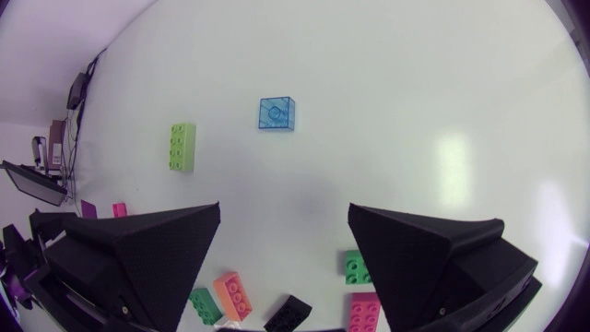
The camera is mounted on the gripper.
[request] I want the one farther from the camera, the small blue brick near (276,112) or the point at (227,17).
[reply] The point at (227,17)
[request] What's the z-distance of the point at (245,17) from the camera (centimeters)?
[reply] Approx. 24.8 cm
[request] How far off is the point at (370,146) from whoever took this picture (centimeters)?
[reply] Approx. 18.9 cm
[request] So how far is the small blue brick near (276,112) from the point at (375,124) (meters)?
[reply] Approx. 0.097 m
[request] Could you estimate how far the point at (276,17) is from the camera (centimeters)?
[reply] Approx. 23.1 cm
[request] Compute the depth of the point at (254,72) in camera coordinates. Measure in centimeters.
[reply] Approx. 23.6 cm
